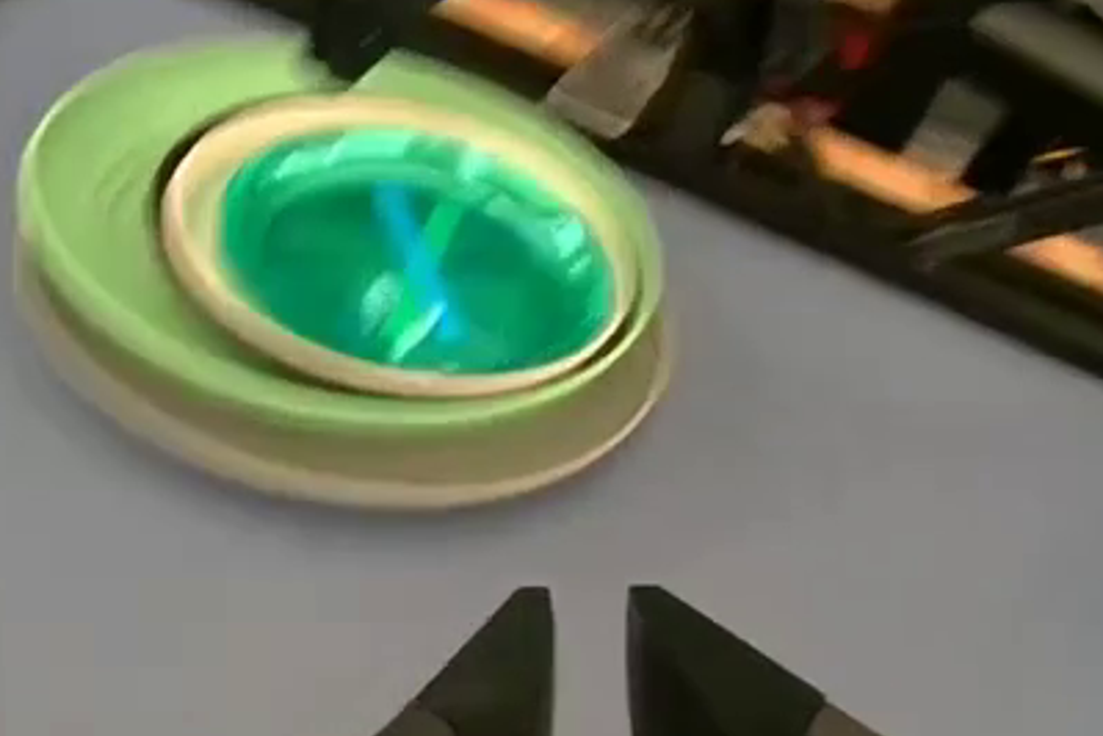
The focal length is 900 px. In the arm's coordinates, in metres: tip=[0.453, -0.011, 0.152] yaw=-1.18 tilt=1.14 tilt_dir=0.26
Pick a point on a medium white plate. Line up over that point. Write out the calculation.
Medium white plate: pixel (197, 214)
Where the gripper would land: below the image
Offset right in the image ≈ -0.099 m
Offset up in the image ≈ 0.248 m
Image right, in the arm's axes = (cos(yaw), sin(yaw)) = (cos(-1.18), sin(-1.18)) = (0.381, -0.925)
Image up, in the arm's axes = (-sin(yaw), cos(yaw)) = (0.925, 0.381)
Move = offset right * image right + offset up * image up = -0.099 * (0.381, -0.925) + 0.248 * (0.925, 0.381) = (0.192, 0.186) m
Target = tip + move = (0.453, -0.011) + (0.192, 0.186) = (0.645, 0.175) m
Length of the move = sqrt(0.192^2 + 0.186^2) = 0.267 m
Lined up before the move (within 0.02 m)? 0.267 >= 0.02, so no
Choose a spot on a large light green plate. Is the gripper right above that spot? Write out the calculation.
Large light green plate: pixel (95, 192)
Where the gripper would land: below the image
Offset right in the image ≈ -0.139 m
Offset up in the image ≈ 0.255 m
Image right, in the arm's axes = (cos(yaw), sin(yaw)) = (cos(-1.18), sin(-1.18)) = (0.381, -0.925)
Image up, in the arm's axes = (-sin(yaw), cos(yaw)) = (0.925, 0.381)
Move = offset right * image right + offset up * image up = -0.139 * (0.381, -0.925) + 0.255 * (0.925, 0.381) = (0.183, 0.226) m
Target = tip + move = (0.453, -0.011) + (0.183, 0.226) = (0.636, 0.215) m
Length of the move = sqrt(0.183^2 + 0.226^2) = 0.291 m
Lined up (within 0.02 m)? 0.291 >= 0.02, so no
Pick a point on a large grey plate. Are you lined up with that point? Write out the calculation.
Large grey plate: pixel (333, 477)
Where the gripper would land: below the image
Offset right in the image ≈ -0.029 m
Offset up in the image ≈ 0.144 m
Image right, in the arm's axes = (cos(yaw), sin(yaw)) = (cos(-1.18), sin(-1.18)) = (0.381, -0.925)
Image up, in the arm's axes = (-sin(yaw), cos(yaw)) = (0.925, 0.381)
Move = offset right * image right + offset up * image up = -0.029 * (0.381, -0.925) + 0.144 * (0.925, 0.381) = (0.122, 0.082) m
Target = tip + move = (0.453, -0.011) + (0.122, 0.082) = (0.575, 0.071) m
Length of the move = sqrt(0.122^2 + 0.082^2) = 0.147 m
Lined up (within 0.02 m)? 0.147 >= 0.02, so no
